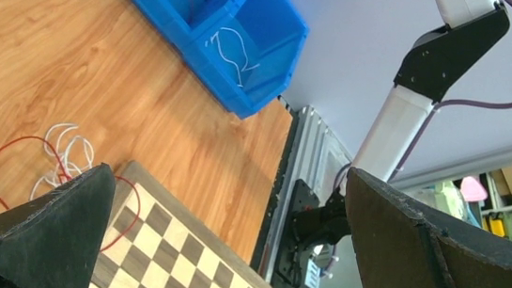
how far left or right do the fingers have to go to be in line with the chessboard at (174, 282)
A. right by 2.5 inches
B. left by 2.5 inches

B

tcp to the chessboard at (174, 282) along the approach axis, how far
A. 4.7 inches
B. 2.9 inches

B

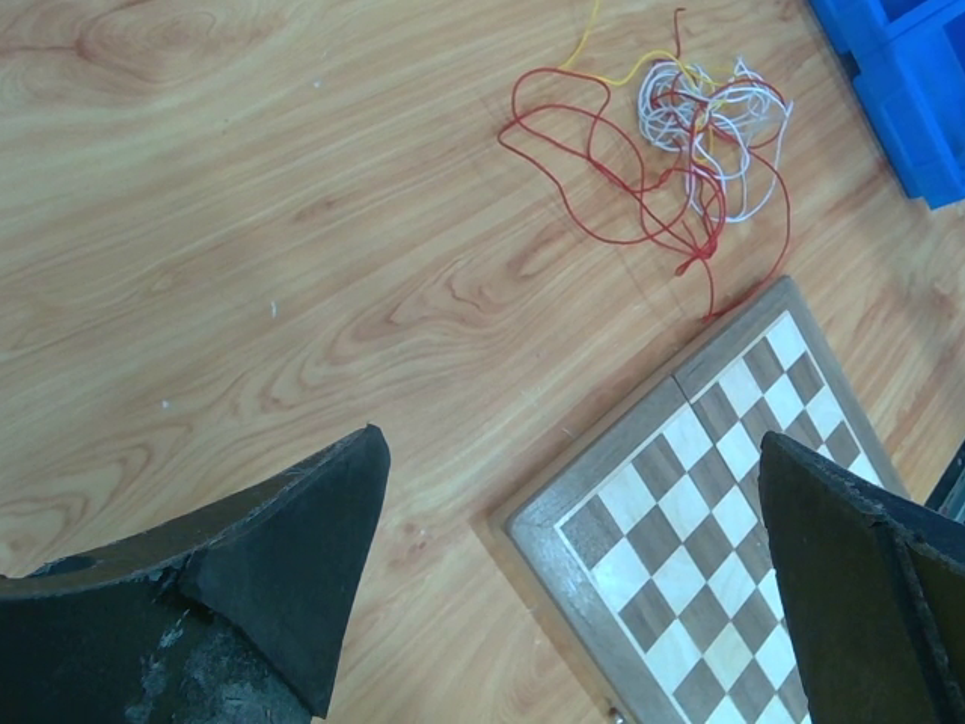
how far left or right do the fingers have to go to be in line with the chessboard at (709, 543)
A. right by 3.3 inches
B. left by 3.3 inches

A

tcp to the chessboard at (709, 543) along the approach axis, how far
A. 1.6 inches
B. 7.7 inches
C. 3.5 inches
D. 16.6 inches

C

